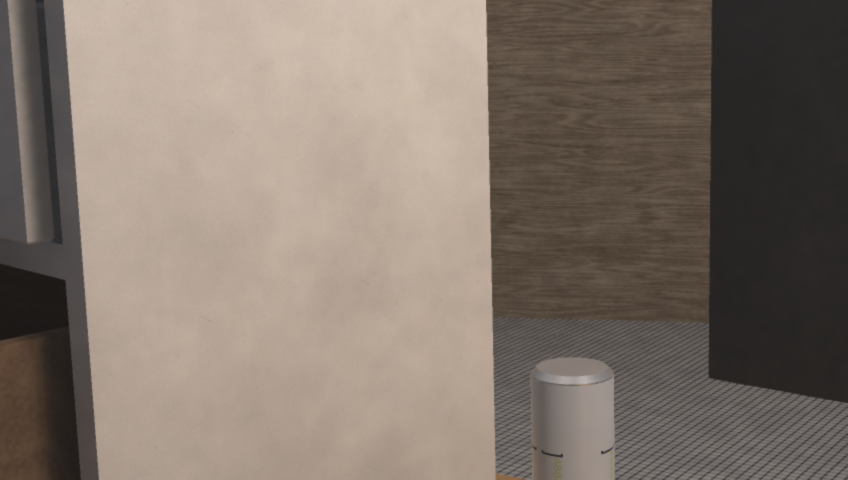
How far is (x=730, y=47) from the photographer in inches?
31.22

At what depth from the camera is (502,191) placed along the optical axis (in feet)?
13.561

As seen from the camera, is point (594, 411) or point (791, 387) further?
point (594, 411)

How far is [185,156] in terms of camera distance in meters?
0.577

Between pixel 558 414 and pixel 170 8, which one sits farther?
pixel 558 414

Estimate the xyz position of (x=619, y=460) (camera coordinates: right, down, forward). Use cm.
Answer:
(41.2, 46.5, 293.0)

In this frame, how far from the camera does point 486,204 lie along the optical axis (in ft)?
2.326

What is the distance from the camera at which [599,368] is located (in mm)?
883

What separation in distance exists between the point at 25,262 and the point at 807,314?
0.437 meters

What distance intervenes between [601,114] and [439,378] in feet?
11.127

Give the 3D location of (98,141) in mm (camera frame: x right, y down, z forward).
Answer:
(-128, -39, 547)

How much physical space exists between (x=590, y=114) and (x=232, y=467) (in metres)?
3.497

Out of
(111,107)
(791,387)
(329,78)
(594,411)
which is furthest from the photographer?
(594,411)

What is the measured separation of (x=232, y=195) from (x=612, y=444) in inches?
15.15

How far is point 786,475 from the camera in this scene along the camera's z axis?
9.234ft

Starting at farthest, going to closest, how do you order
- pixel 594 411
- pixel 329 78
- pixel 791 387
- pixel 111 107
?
1. pixel 594 411
2. pixel 791 387
3. pixel 329 78
4. pixel 111 107

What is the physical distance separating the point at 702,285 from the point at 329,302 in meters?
3.514

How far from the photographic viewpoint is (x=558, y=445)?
874 mm

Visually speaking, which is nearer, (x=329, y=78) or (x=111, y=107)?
(x=111, y=107)

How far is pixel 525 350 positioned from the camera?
3.823 m

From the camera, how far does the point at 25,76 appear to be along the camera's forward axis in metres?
0.546

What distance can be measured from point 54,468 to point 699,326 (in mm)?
3584

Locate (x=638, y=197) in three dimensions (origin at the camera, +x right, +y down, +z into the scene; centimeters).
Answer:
(62.4, -12.4, 404.4)
